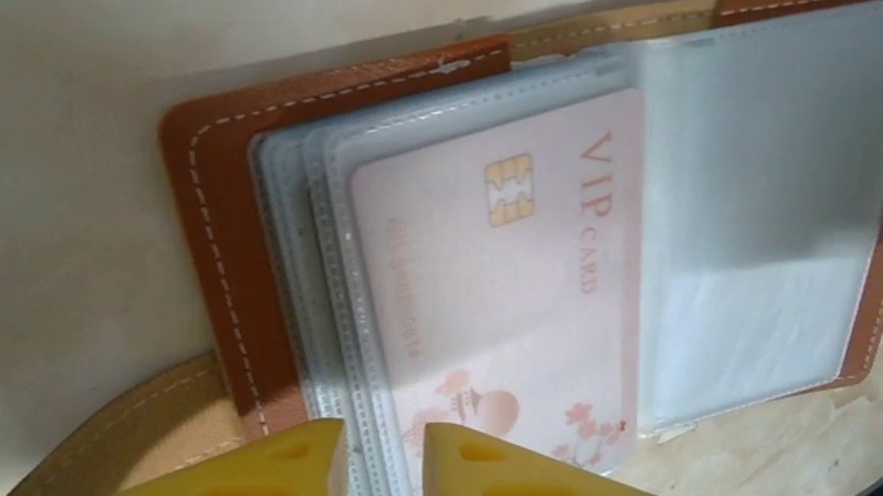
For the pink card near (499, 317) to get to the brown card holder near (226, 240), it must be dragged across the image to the left.
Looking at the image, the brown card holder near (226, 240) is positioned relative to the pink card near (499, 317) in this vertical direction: up.
